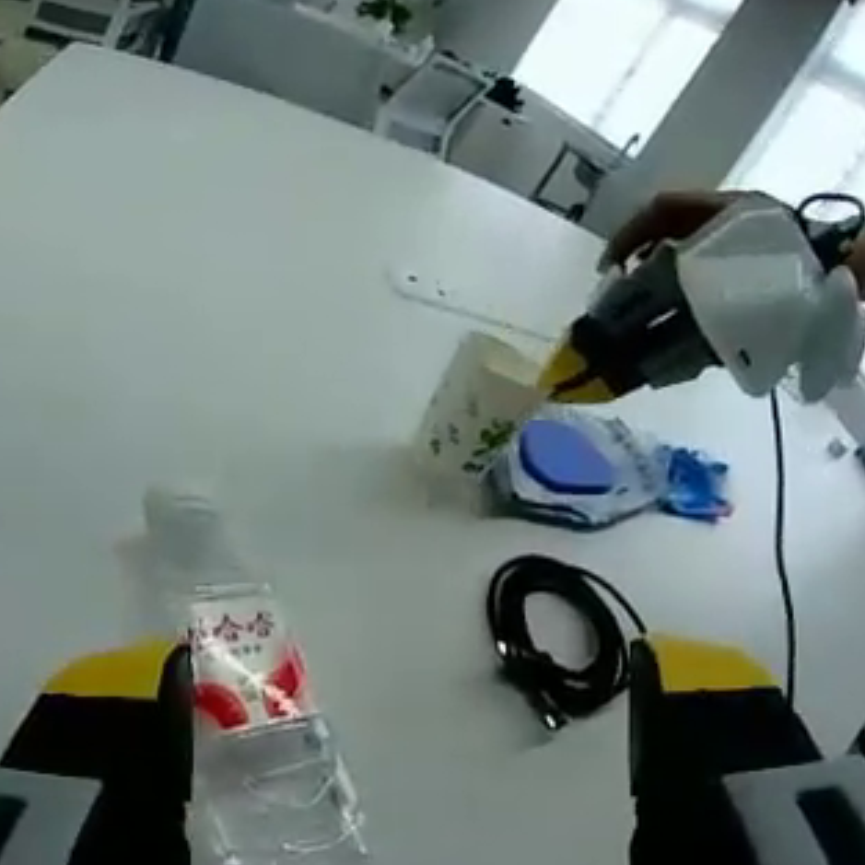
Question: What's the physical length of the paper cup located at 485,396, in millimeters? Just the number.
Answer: 95

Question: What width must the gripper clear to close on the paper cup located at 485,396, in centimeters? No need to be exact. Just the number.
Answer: 6

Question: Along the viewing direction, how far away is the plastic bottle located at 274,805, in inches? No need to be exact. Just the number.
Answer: 6

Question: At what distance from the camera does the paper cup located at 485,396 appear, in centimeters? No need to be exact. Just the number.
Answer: 35

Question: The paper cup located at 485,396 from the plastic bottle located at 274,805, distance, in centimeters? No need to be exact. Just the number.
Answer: 25

